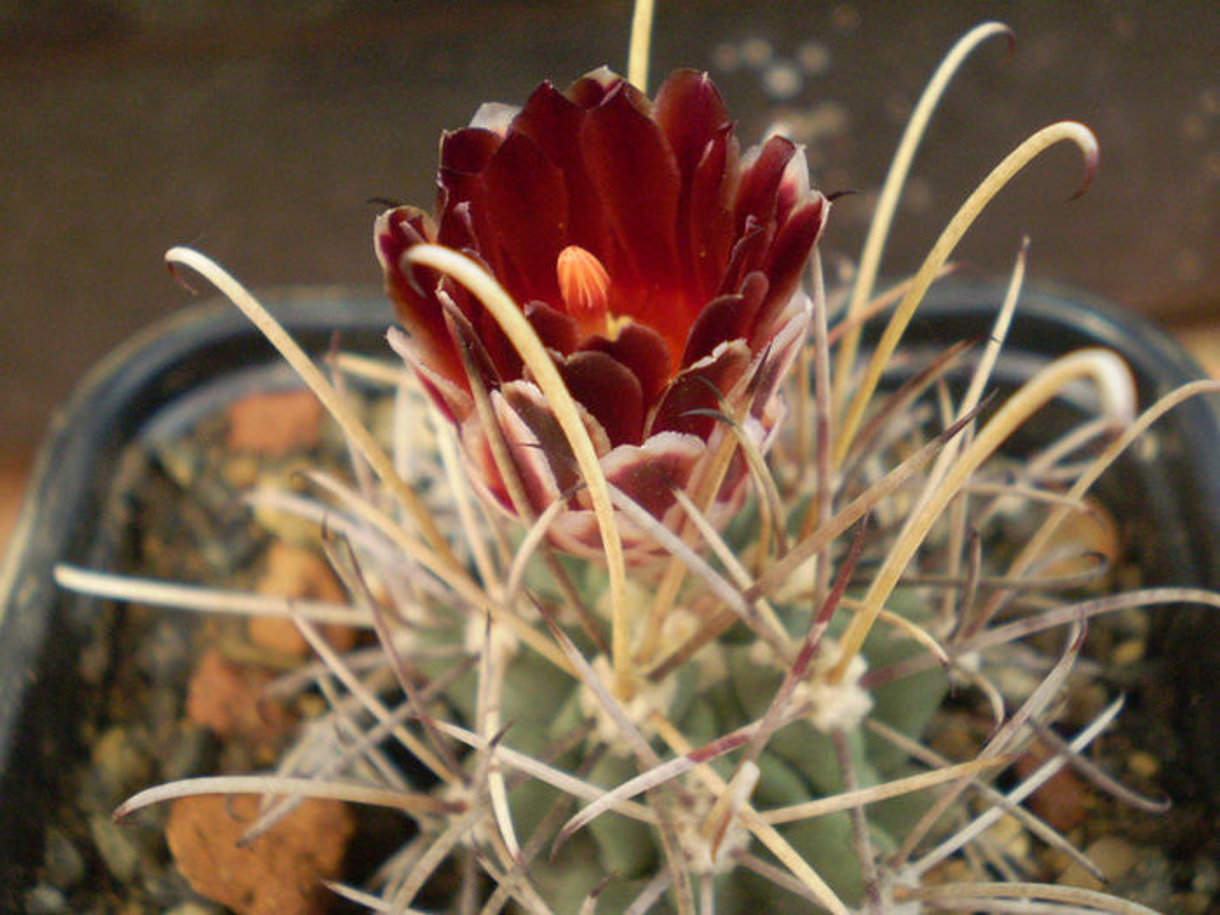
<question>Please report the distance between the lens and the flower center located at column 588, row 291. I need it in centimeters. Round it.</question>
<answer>11 centimeters or so.</answer>
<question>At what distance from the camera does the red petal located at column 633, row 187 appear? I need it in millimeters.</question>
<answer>Roughly 108 millimeters from the viewpoint.</answer>
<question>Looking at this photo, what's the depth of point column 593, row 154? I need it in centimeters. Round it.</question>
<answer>Roughly 11 centimeters.</answer>
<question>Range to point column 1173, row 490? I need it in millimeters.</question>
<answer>Roughly 151 millimeters.</answer>
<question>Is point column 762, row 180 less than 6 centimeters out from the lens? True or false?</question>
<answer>False.</answer>
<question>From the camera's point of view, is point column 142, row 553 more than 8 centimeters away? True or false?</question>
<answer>True.</answer>
